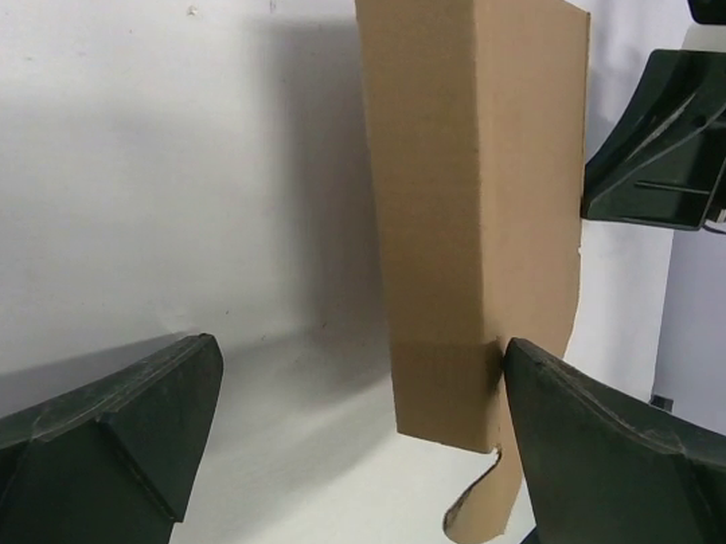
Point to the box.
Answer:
[472,188]

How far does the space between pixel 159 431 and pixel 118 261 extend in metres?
0.048

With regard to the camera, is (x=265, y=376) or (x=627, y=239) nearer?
(x=265, y=376)

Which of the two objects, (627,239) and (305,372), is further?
(627,239)

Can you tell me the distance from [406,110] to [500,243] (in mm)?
44

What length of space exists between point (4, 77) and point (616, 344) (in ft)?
1.748

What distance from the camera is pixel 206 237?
15.5cm

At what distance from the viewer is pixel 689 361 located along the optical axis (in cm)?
70.2

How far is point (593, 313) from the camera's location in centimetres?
44.7

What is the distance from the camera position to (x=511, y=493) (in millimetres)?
173

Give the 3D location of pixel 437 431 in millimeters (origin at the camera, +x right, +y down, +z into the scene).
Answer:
(22, 47, 153)

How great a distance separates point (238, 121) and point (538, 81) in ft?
0.332

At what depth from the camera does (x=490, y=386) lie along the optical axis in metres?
0.144

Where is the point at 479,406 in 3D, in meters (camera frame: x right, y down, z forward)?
(0.033, 0.038, 0.145)

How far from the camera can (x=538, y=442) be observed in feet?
0.380

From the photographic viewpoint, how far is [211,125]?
0.499 feet

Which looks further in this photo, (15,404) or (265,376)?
(265,376)

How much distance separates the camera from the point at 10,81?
11.5cm
